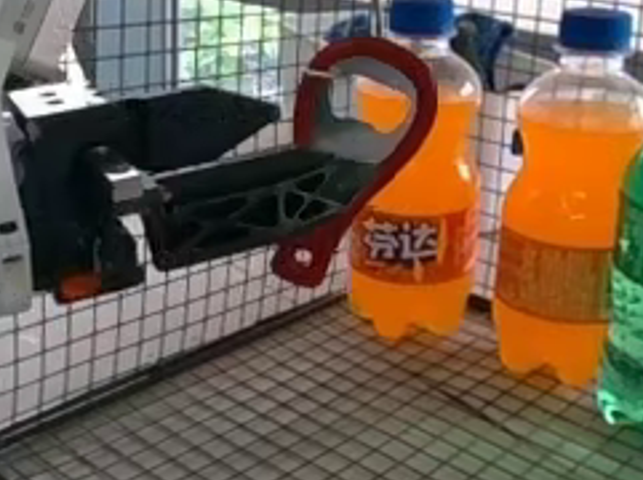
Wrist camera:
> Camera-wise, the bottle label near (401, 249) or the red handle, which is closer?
The red handle
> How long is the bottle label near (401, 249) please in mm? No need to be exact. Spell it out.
Fifty-five millimetres
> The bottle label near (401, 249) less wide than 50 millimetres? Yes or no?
Yes
